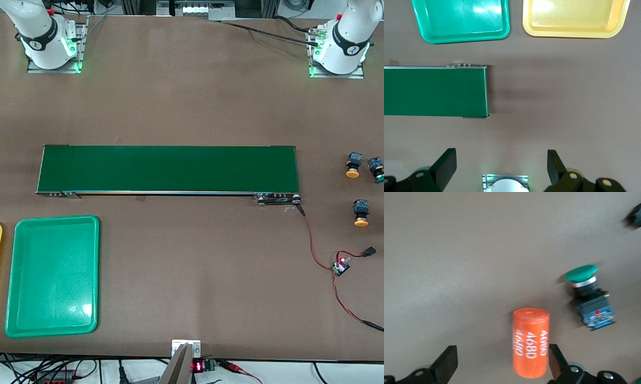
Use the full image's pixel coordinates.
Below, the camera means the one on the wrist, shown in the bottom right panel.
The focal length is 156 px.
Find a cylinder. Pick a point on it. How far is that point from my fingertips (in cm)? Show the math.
Where the fingertips would meet: at (503, 348), depth ≈ 16.4 cm
Cylinder: at (531, 348), depth ≈ 18.9 cm
Forward = object depth - fingertip depth = 18.9 - 16.4 = 2.5 cm
Right of the fingertips ≈ 3.2 cm
Down from the fingertips ≈ 1.0 cm
Total distance = √(forward² + right² + down²) = √(2.5² + 3.2² + 1.0²) = 4.2 cm
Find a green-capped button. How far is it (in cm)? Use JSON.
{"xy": [588, 297], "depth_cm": 19.6}
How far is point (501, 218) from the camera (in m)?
0.207
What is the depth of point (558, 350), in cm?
13.5
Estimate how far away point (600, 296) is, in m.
0.188
